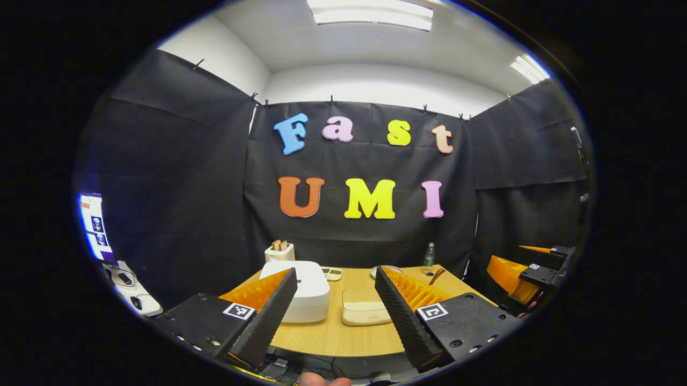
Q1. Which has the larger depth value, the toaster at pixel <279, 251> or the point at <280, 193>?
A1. It's the point at <280, 193>.

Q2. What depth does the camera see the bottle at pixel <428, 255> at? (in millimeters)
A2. Depth: 808 mm.

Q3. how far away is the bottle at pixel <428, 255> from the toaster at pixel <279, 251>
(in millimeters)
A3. ~800 mm

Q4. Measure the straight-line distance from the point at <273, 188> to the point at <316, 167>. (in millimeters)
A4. Estimated: 337 mm.

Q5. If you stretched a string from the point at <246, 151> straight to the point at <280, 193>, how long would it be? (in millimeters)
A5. About 431 mm.

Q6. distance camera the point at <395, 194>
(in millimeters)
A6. 1076 mm.

